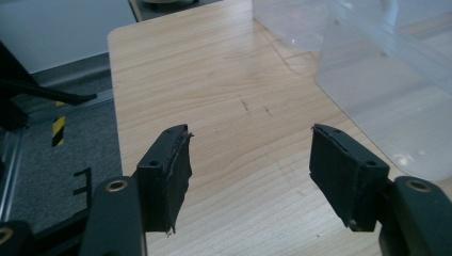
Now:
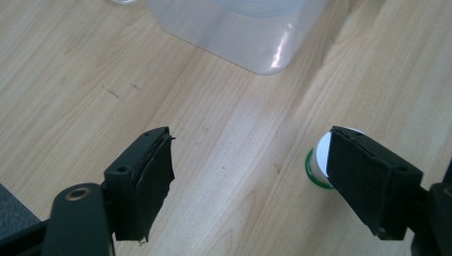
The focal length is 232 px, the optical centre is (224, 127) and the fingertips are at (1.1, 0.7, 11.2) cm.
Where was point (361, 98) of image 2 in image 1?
out of view
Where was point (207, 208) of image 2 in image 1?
out of view
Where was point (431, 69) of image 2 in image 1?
out of view
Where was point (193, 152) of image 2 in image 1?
[292, 198]
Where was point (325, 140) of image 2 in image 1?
out of view
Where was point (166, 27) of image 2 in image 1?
[321, 82]
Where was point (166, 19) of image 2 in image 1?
[324, 76]
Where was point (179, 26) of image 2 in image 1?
[334, 87]
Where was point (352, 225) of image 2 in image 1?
out of view
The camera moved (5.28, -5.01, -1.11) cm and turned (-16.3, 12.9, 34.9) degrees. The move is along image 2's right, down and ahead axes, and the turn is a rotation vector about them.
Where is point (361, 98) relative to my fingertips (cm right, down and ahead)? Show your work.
Same point in image 1: out of view, so can't triangulate
Depth: about 21.4 cm
Right of the camera: about 12.8 cm
Down from the camera: about -2.7 cm
From the fingertips = (right, down, depth) - fingertips = (12.8, -2.7, 21.4) - (1.1, 0.7, 11.2) = (11.7, -3.4, 10.2) cm
Between the fingers? no
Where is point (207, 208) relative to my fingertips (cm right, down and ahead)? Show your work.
Same point in image 1: out of view, so can't triangulate
Depth: about 20.9 cm
Right of the camera = (x - centre x) * depth / focal length = (207 - 224) * 20.9 / 232 = -1.5 cm
Down from the camera = (y - centre y) * depth / focal length = (208 - 127) * 20.9 / 232 = 7.3 cm
From the fingertips = (right, down, depth) - fingertips = (-1.5, 7.3, 20.9) - (1.1, 0.7, 11.2) = (-2.6, 6.6, 9.7) cm
Between the fingers? no
